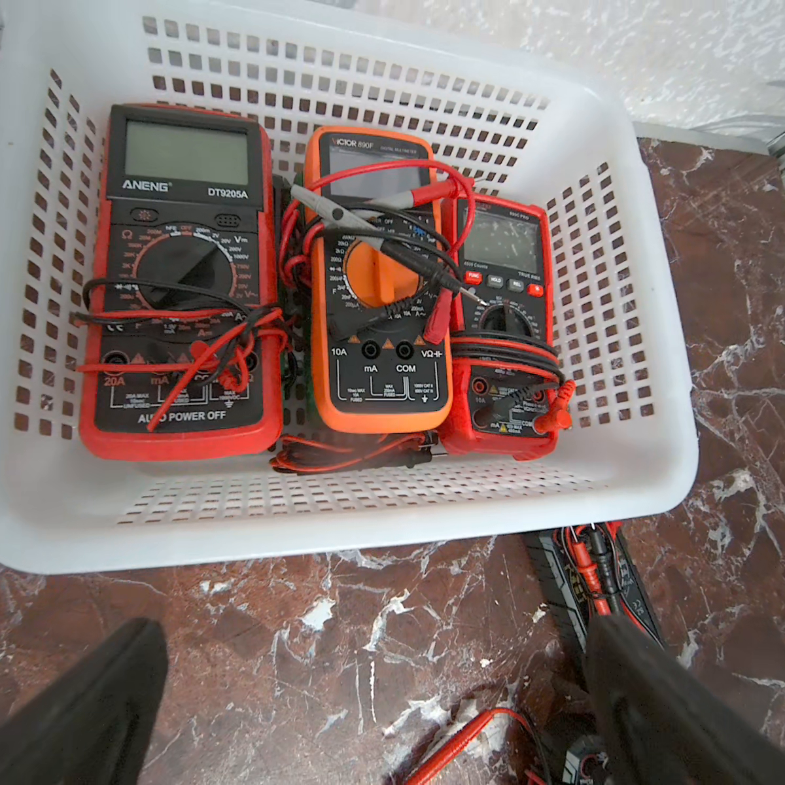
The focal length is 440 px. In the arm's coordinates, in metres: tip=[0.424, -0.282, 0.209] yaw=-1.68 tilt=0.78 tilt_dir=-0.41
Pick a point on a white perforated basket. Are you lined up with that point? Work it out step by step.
White perforated basket: pixel (294, 536)
Spot straight below the gripper: (285, 560)
Offset right in the picture ≈ -0.008 m, after correcting for the viewing angle (in raw pixels, the point is right of the landing spot)
Offset up in the picture ≈ 0.016 m
Picture right, in the arm's axes = (cos(yaw), sin(yaw)) = (cos(-1.68), sin(-1.68)) = (-0.109, -0.994)
Picture up, in the arm's axes = (-sin(yaw), cos(yaw)) = (0.994, -0.109)
Move = offset right × picture right + offset up × picture up = -0.008 × (-0.109, -0.994) + 0.016 × (0.994, -0.109) = (0.017, 0.006) m
Target = tip + move = (0.424, -0.282) + (0.017, 0.006) = (0.441, -0.276) m
Distance to move = √(0.017² + 0.006²) = 0.018 m
Lined up (within 0.02 m)? 0.018 < 0.02, so yes
